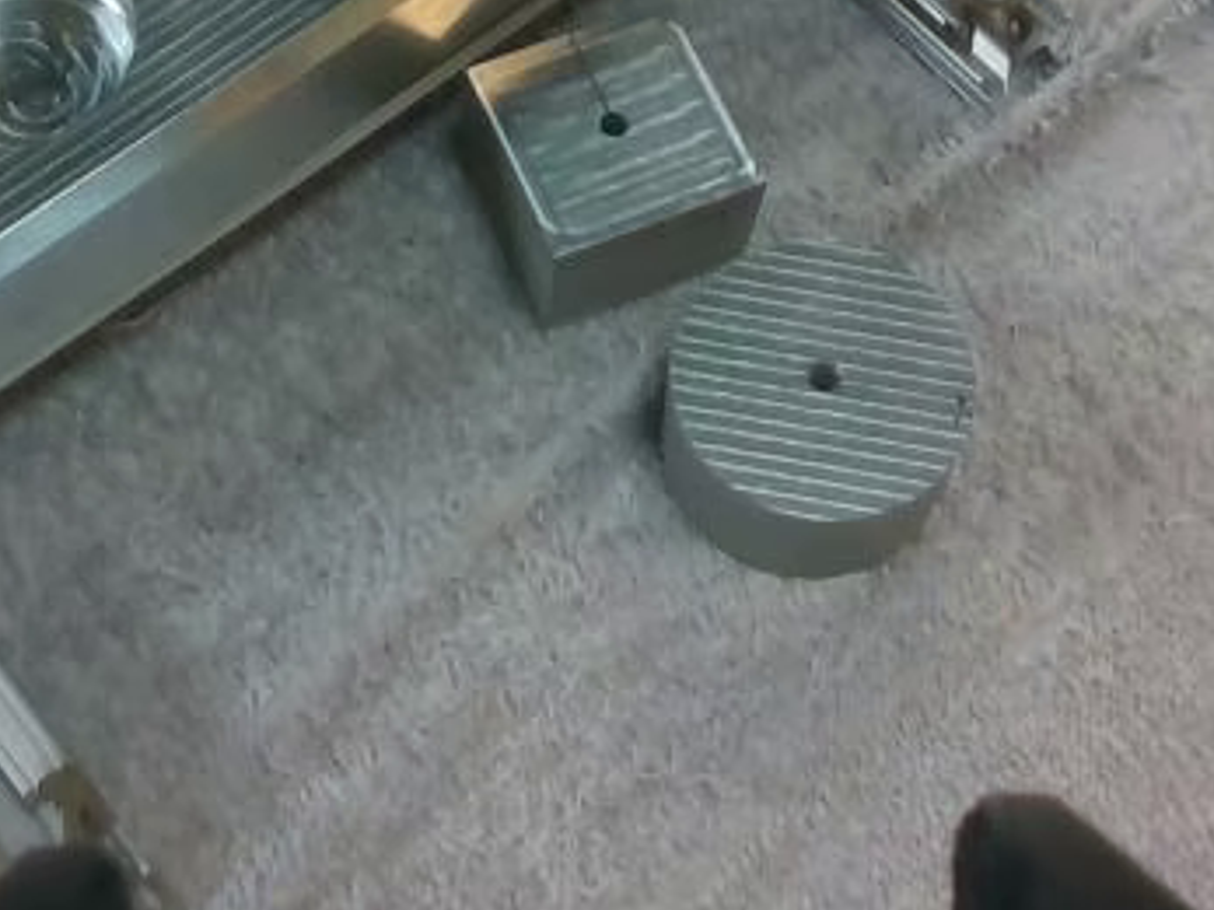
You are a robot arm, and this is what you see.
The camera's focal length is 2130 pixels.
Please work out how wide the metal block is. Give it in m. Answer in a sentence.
Edge to edge, the metal block spans 0.043 m.
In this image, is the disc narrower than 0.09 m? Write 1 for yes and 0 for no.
1
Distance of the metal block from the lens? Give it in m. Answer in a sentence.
Looking through the camera, the metal block is about 0.358 m away.
